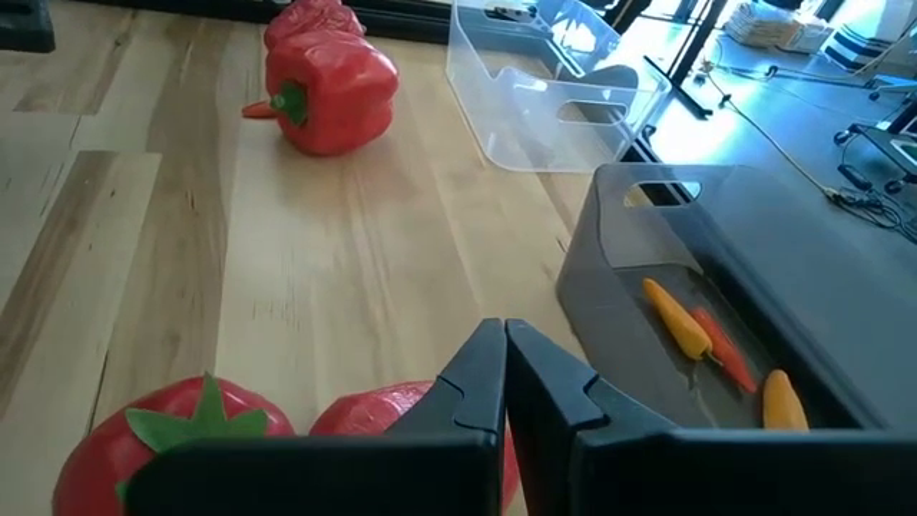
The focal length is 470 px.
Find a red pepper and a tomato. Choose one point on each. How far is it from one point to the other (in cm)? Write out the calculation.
Red pepper: pixel (333, 76), depth: about 29.4 cm
Tomato: pixel (112, 452), depth: about 12.4 cm
Difference in the image plane: about 16.8 cm
Depth difference = 29.4 - 12.4 = 17.0 cm
Straight-line distance = sqrt(difference in the image plane^2 + depth difference^2) = sqrt(16.8^2 + 17.0^2) = 23.9 cm
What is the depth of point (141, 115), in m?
0.32
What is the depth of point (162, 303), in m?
0.23
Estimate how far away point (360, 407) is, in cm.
15.0
